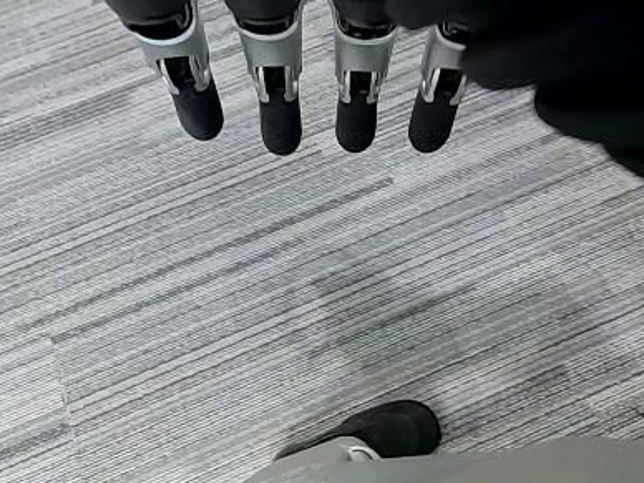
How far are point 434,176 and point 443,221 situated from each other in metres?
0.061

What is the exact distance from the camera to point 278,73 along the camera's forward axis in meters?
0.155

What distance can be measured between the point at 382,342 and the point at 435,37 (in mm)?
463

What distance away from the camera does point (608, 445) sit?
0.153 metres

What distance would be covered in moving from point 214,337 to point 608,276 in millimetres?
447

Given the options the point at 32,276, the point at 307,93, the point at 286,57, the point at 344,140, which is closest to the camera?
the point at 286,57

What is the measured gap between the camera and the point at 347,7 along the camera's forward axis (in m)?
0.122

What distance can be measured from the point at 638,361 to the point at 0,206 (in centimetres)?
75.0

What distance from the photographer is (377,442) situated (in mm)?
507

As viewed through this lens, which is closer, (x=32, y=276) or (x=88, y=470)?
(x=88, y=470)

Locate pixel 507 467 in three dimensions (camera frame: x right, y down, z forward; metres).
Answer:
(0.060, 0.073, 0.170)

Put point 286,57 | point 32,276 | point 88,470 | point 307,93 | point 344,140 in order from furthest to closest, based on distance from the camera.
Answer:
point 307,93 > point 32,276 > point 88,470 > point 344,140 > point 286,57

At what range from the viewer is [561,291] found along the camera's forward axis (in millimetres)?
591

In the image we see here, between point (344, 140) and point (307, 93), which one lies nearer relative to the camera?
point (344, 140)

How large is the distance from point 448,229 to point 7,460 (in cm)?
54.2

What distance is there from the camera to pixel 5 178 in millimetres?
639

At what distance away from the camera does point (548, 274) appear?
598 mm

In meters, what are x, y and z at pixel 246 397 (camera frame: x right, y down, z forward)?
(-0.081, 0.167, 0.553)

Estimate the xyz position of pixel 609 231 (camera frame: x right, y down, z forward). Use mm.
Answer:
(335, -12, 617)

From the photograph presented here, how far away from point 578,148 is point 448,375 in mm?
334

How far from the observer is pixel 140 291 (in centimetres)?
59.1

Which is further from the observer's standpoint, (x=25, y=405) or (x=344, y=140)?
(x=25, y=405)

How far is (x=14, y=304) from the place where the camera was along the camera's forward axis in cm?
58.6
